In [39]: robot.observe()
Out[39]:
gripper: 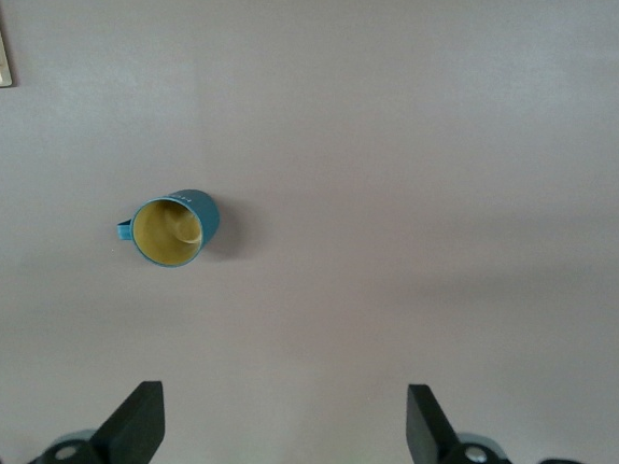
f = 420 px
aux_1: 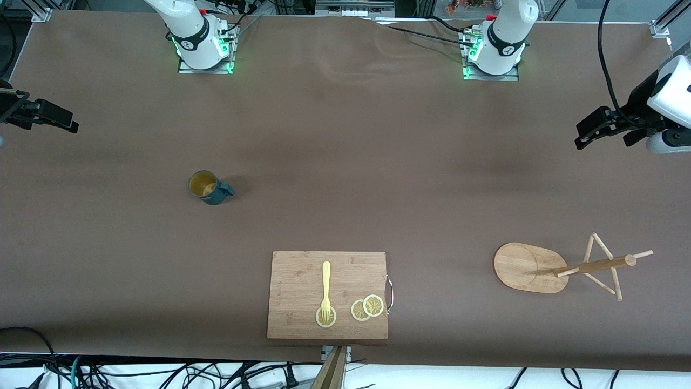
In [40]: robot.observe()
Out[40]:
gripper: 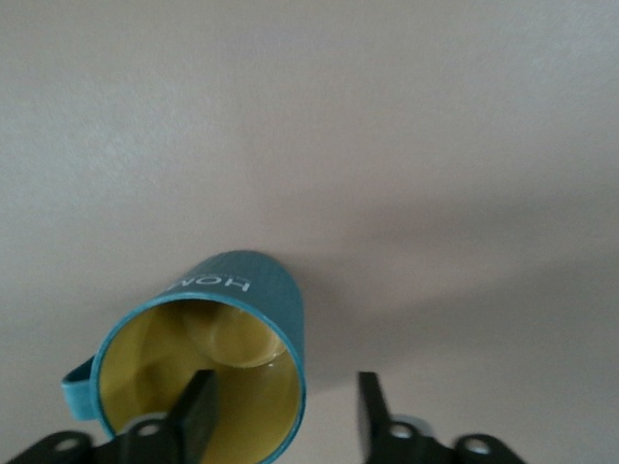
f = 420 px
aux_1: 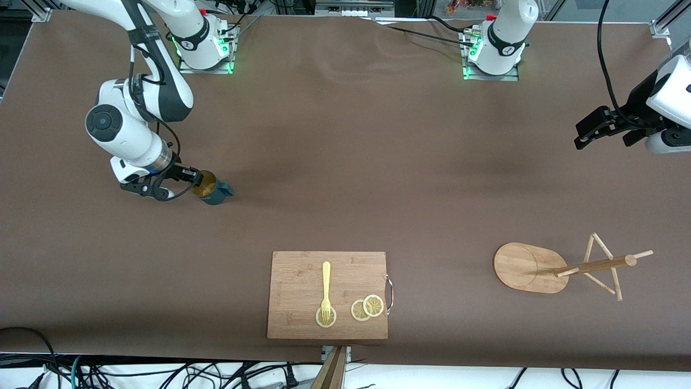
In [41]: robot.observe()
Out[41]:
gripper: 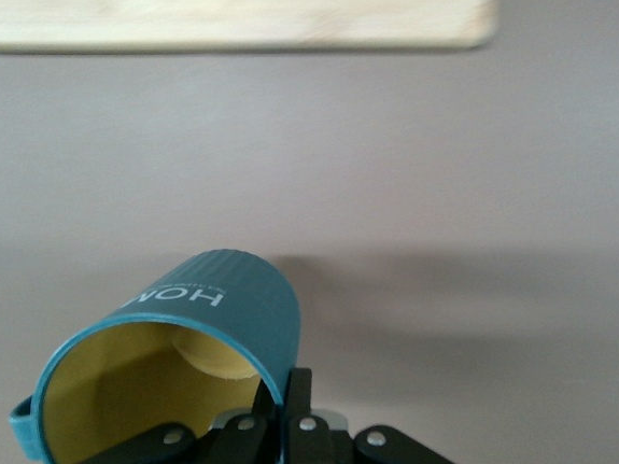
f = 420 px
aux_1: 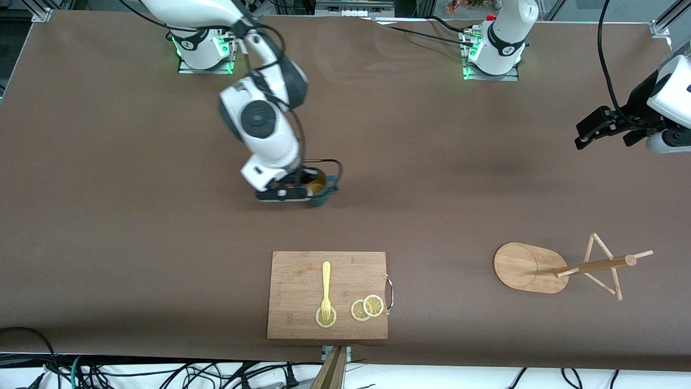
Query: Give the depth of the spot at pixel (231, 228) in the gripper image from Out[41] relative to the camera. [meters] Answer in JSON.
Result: {"answer_m": 0.287}
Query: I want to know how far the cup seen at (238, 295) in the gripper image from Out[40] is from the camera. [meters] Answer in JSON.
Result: {"answer_m": 0.170}
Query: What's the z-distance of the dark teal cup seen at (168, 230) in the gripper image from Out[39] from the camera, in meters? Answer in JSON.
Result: {"answer_m": 0.554}
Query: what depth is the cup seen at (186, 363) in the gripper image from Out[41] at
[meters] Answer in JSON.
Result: {"answer_m": 0.209}
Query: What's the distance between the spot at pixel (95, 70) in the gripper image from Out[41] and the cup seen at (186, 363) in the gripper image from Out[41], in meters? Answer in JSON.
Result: {"answer_m": 0.206}
